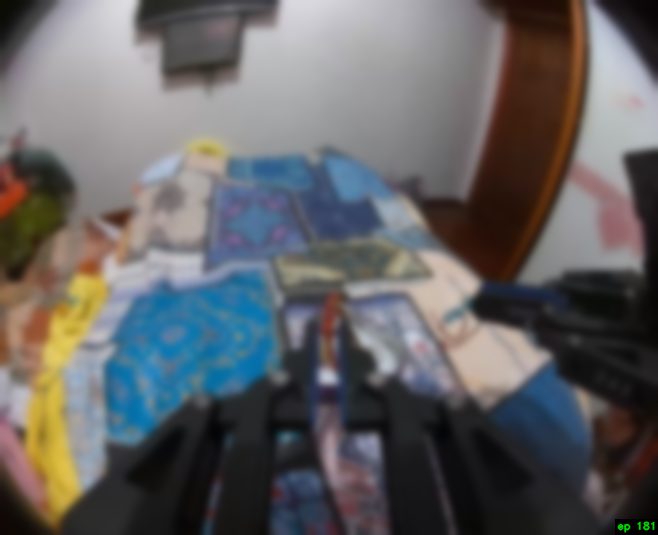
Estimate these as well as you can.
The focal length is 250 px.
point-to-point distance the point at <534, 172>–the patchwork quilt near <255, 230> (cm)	187
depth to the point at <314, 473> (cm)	15
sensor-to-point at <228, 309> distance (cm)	29
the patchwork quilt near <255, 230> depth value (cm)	50
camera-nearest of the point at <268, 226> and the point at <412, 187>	point at <268, 226>
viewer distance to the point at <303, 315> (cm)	27
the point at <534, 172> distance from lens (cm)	126
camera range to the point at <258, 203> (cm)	56
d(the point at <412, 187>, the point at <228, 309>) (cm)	153
